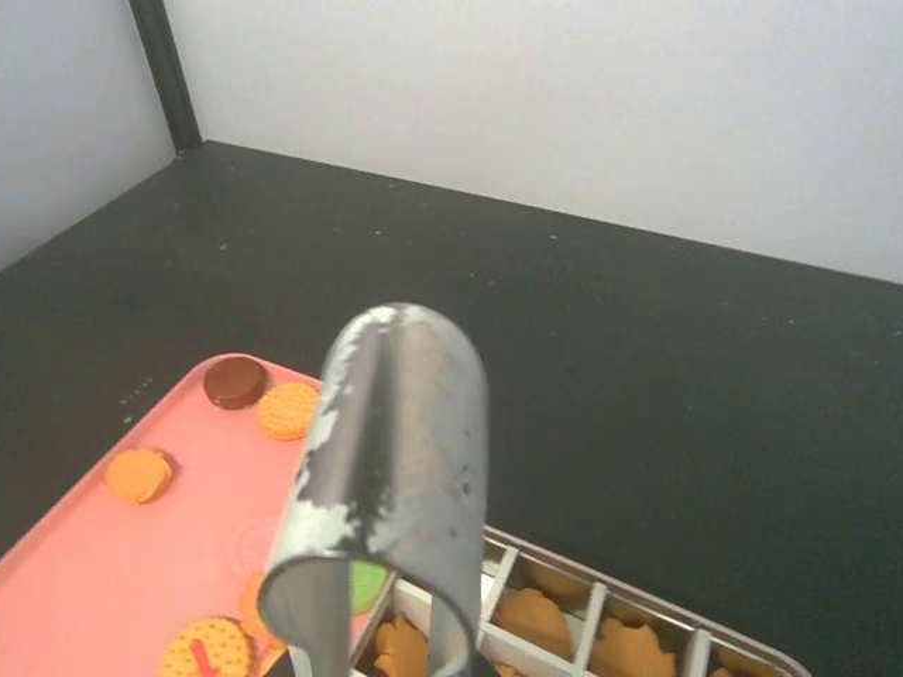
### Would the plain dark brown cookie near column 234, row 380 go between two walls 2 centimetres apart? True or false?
False.

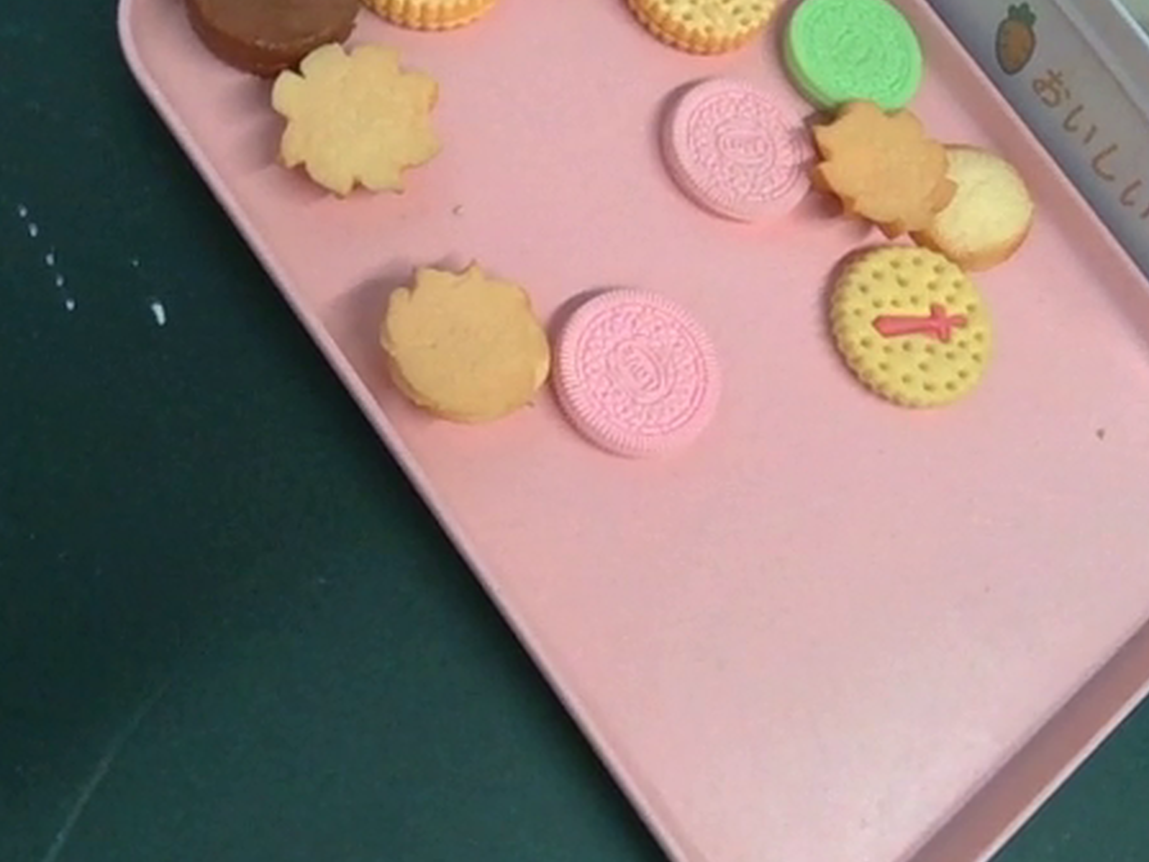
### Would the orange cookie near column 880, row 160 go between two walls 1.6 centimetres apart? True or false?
False.

